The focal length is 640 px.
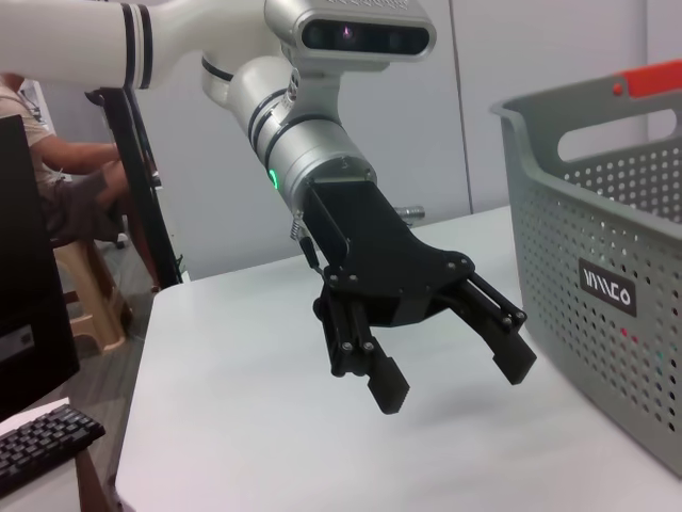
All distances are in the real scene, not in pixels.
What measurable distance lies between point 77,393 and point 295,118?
1.95 metres

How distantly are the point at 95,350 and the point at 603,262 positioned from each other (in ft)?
7.62

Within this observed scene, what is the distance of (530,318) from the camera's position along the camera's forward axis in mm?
520

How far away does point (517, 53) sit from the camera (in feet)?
2.62

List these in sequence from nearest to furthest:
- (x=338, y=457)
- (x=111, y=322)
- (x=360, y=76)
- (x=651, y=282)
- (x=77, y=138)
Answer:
(x=651, y=282)
(x=338, y=457)
(x=360, y=76)
(x=111, y=322)
(x=77, y=138)

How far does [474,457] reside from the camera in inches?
16.54

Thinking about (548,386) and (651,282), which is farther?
(548,386)

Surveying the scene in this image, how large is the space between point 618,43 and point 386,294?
2.018ft

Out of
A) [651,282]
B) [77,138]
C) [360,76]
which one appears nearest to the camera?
[651,282]

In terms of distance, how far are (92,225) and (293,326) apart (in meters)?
1.98

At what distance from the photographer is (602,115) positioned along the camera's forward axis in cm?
53.2

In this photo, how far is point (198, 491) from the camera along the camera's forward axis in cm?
44.1

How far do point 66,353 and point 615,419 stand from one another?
0.70 meters

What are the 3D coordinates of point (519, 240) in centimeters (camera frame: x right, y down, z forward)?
(13.1, -1.5, 49.5)

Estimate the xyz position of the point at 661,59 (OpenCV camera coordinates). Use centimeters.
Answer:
(37.7, -24.1, 78.4)

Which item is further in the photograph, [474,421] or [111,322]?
[111,322]

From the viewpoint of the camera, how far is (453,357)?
53.6 centimetres

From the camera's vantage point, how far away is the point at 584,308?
41.4 cm

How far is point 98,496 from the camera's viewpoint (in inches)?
35.62

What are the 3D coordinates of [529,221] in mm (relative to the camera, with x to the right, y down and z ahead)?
(130, -28, 464)

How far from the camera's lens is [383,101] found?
804mm

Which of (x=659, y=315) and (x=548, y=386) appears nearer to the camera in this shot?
(x=659, y=315)

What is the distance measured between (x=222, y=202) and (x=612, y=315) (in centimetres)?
56.0
